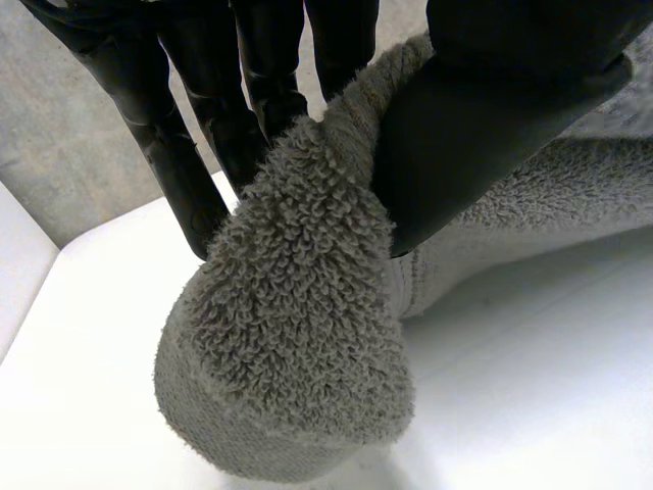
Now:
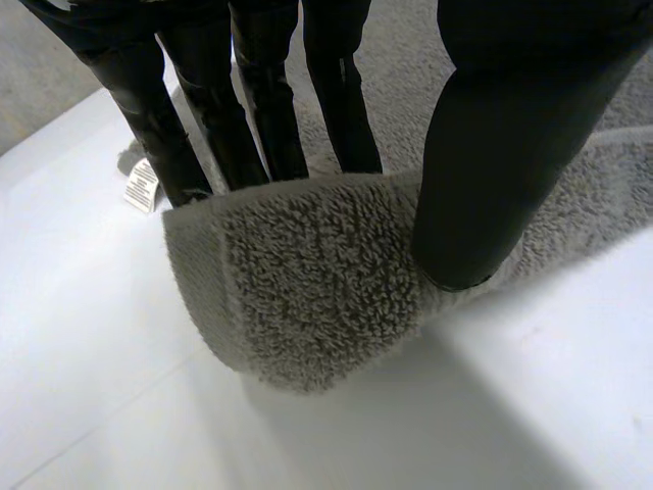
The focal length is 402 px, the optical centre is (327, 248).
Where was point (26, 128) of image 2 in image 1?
[109, 213]
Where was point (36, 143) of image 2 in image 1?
[114, 228]
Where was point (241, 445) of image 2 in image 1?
out of view
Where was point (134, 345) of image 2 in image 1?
[168, 460]
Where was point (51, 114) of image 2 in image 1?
[133, 205]
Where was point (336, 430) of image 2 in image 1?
out of view
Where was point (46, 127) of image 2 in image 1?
[126, 215]
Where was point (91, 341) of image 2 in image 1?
[129, 445]
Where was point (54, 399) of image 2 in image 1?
out of view
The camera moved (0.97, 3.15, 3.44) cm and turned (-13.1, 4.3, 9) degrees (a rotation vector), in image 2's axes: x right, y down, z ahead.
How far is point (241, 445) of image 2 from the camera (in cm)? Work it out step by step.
Same point in image 1: out of view, so can't triangulate
Depth: about 16.1 cm
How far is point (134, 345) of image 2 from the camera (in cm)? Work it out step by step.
Same point in image 1: (168, 460)
Lens distortion: small
Corrected for the turn = (168, 460) rotated by (13.1, -4.3, -9) degrees = (175, 380)
Parallax in x = 175 - 134 = 41 px
Pixels from centre = 175 - 327 = -152 px
Depth = (focal length * move right - pixels from centre * move ahead) / parallax = (402 * 0.97 - (-152) * 3.44) / 41 = (389.94 - (-522.88)) / 41 = 912.82 / 41 = 22.3 cm
